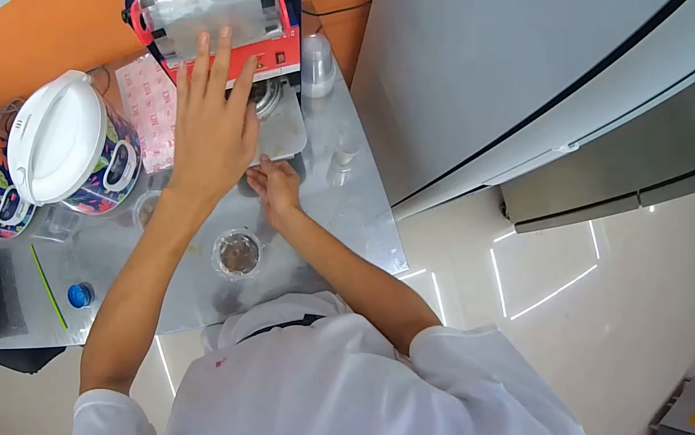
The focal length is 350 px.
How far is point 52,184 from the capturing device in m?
0.45

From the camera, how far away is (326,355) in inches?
13.00

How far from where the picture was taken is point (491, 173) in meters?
0.59

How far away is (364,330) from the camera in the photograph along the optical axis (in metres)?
0.43

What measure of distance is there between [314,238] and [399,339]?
18.7 cm

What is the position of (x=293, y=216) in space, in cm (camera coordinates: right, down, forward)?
(-7.9, -0.1, 51.2)

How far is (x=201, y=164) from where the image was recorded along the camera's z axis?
1.054ft

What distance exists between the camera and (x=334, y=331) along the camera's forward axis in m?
0.39

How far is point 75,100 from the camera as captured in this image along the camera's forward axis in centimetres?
45.4

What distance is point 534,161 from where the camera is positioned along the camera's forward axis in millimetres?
476

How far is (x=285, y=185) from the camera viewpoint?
0.53 meters

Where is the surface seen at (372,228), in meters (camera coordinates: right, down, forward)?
(0.052, 0.023, 0.722)

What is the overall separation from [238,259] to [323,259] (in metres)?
0.19

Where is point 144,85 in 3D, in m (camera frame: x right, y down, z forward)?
(-0.474, -0.306, 0.684)
